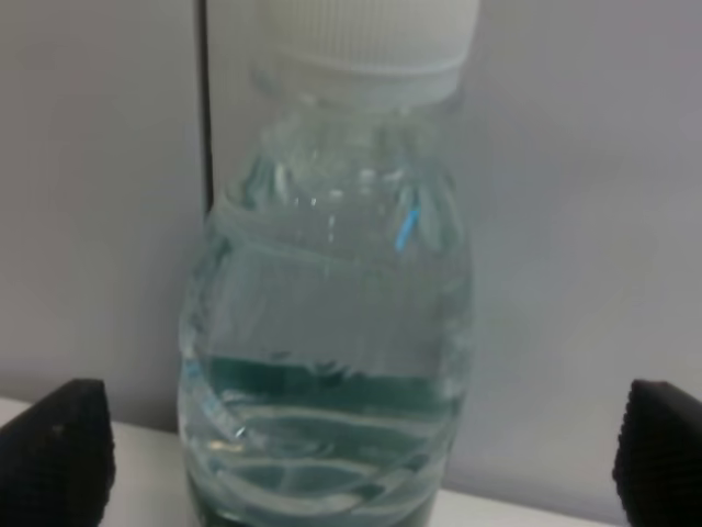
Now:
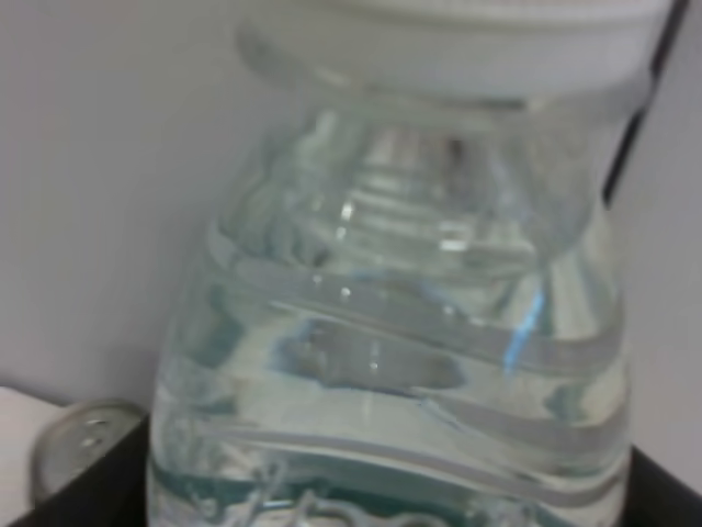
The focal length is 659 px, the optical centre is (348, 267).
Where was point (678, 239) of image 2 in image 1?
out of view
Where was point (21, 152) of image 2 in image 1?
out of view
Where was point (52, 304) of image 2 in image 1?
out of view
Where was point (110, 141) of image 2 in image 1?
out of view
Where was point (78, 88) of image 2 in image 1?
out of view
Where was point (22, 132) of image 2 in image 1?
out of view
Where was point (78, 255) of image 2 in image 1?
out of view
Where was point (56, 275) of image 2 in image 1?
out of view
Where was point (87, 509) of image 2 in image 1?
on the gripper
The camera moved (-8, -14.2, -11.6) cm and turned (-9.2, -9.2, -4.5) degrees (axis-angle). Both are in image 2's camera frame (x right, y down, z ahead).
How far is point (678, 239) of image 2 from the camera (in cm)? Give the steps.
Match in image 1: out of view, so can't triangulate
Depth by eye ≈ 31.6 cm
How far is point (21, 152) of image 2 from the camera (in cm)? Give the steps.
Match in image 1: out of view, so can't triangulate
Depth by eye ≈ 34.6 cm
